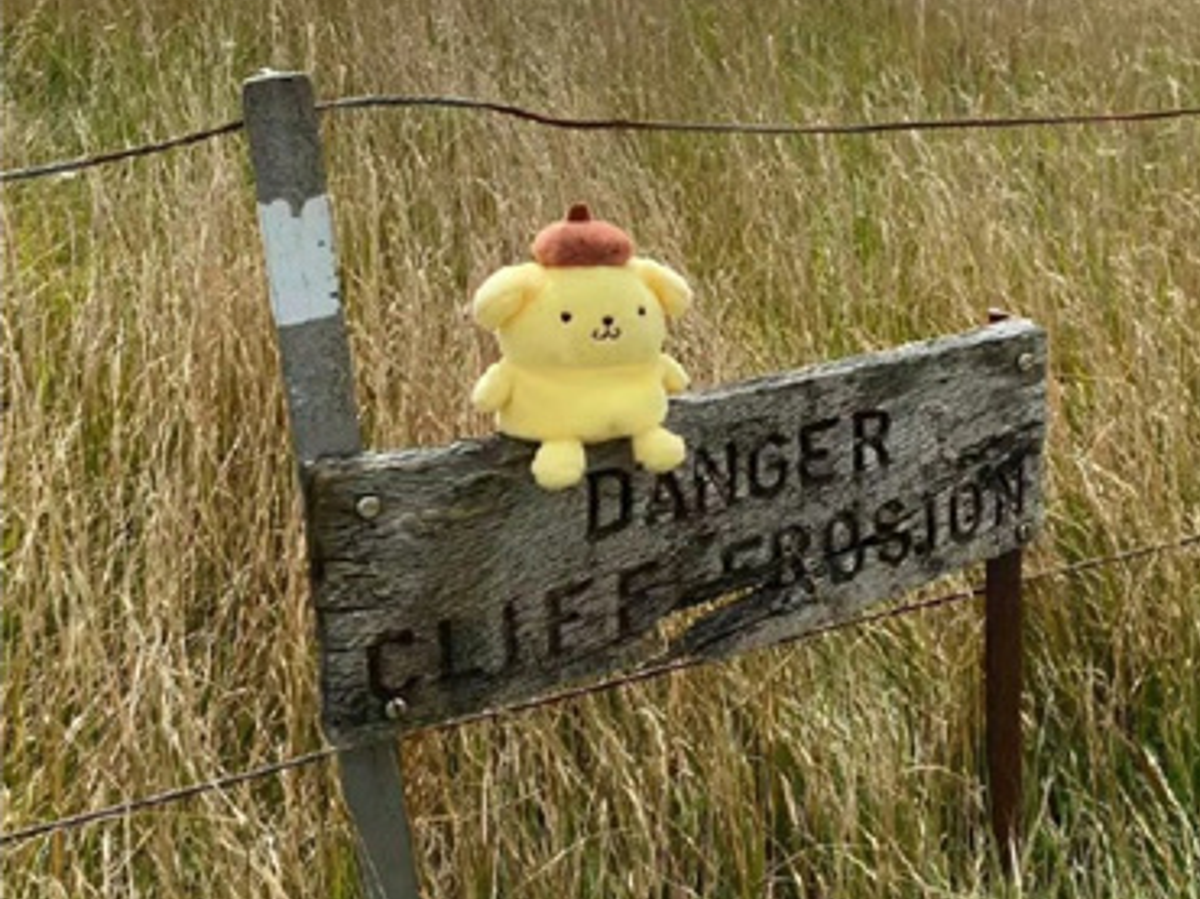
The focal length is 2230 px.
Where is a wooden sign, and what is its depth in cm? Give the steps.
Position in the image: (624, 540)
Opposite edges: (312, 550), (1042, 501)
Size in pixels = √((1042 - 312)² + (550 - 501)²) = 732 px
Physical size ≈ 79.7 cm
Distance from the camera = focal length · physical size / size in pixels = 2230 · 79.7 / 732 = 242.8 cm
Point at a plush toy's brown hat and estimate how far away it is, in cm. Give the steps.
Position in the image: (582, 241)
Opposite edges: (533, 241), (630, 245)
Size in pixels = √((630 - 533)² + (245 - 241)²) = 97 px
Physical size ≈ 9.6 cm
Distance from the camera = focal length · physical size / size in pixels = 2230 · 9.6 / 97 = 220.7 cm
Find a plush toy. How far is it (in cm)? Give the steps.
Position in the image: (582, 348)
Opposite edges: (575, 206), (582, 478)
Size in pixels = √((582 - 575)² + (478 - 206)²) = 272 px
Physical size ≈ 27.3 cm
Distance from the camera = focal length · physical size / size in pixels = 2230 · 27.3 / 272 = 223.8 cm
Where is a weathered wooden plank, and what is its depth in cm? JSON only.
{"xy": [312, 443], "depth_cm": 226.8}
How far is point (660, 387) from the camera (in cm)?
230.2
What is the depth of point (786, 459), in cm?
248.7
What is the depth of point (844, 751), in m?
2.918
